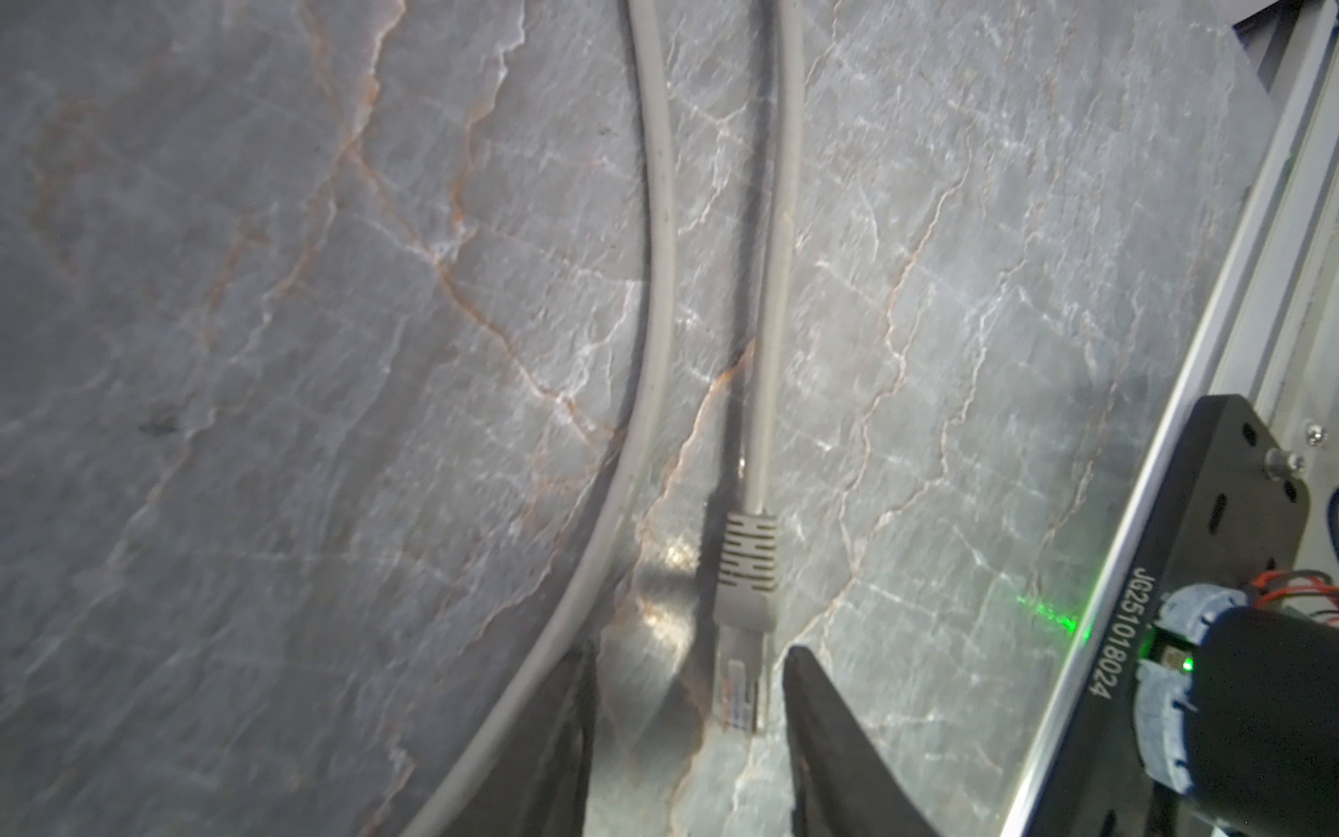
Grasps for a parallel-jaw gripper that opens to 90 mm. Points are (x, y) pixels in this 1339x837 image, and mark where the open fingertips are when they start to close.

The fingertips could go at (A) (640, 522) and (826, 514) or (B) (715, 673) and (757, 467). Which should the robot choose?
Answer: A

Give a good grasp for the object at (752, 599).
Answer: [[681, 606], [794, 601]]

